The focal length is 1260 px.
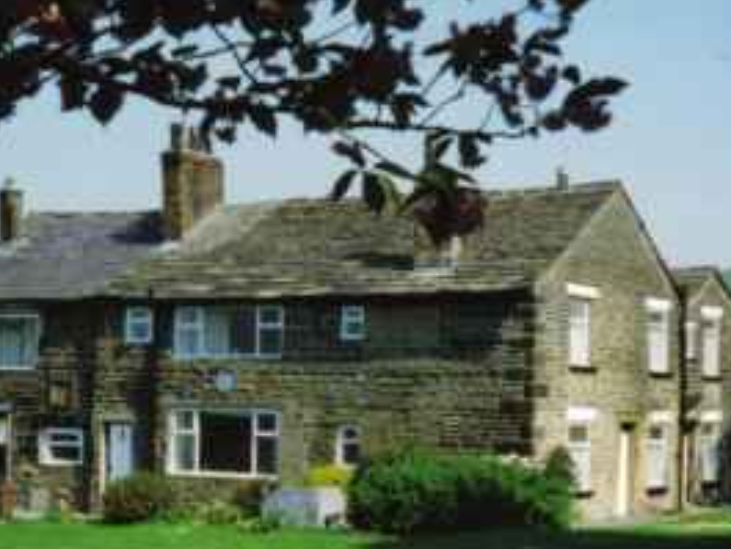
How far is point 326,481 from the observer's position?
86.4ft

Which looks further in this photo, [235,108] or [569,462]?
[569,462]

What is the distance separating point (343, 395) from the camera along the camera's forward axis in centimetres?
2793

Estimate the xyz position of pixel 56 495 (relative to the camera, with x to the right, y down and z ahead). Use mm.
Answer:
(-7793, 5561, 31433)

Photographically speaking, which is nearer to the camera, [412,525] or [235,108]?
[235,108]

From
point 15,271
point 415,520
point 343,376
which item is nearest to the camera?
point 415,520

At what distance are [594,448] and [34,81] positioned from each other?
25059mm

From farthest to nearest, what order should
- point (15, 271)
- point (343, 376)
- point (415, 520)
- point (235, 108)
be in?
point (15, 271)
point (343, 376)
point (415, 520)
point (235, 108)

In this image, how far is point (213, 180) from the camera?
3269 cm

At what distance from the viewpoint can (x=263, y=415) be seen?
29075mm

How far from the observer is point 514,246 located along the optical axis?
2732 centimetres

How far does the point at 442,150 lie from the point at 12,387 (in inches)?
1172

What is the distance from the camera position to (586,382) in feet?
91.6

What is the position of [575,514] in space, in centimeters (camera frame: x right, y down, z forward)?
(436, 498, 2592)

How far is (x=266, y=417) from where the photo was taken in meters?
29.1

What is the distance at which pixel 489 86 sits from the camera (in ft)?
14.7

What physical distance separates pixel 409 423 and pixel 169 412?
260 inches

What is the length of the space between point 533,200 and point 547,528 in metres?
8.98

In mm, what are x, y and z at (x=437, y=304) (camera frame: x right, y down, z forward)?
(1527, 662, 26988)

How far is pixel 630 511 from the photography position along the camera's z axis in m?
29.9

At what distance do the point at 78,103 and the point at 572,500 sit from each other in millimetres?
22242

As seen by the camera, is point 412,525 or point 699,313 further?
point 699,313

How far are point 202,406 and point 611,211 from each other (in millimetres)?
10534
